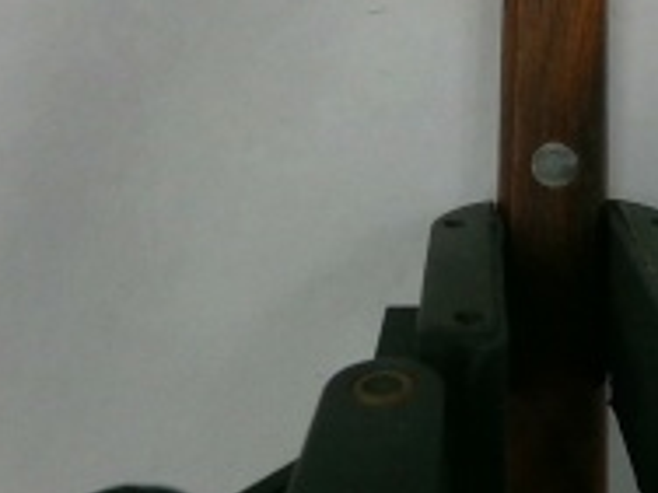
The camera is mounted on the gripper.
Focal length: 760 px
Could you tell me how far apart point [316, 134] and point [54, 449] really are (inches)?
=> 2.4 in or so.
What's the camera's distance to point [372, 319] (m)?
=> About 0.112 m.
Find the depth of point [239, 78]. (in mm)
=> Depth: 112 mm.
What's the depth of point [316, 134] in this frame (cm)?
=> 11.0 cm or so.
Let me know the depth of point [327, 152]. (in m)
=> 0.110 m or so.
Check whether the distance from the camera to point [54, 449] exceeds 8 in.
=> no
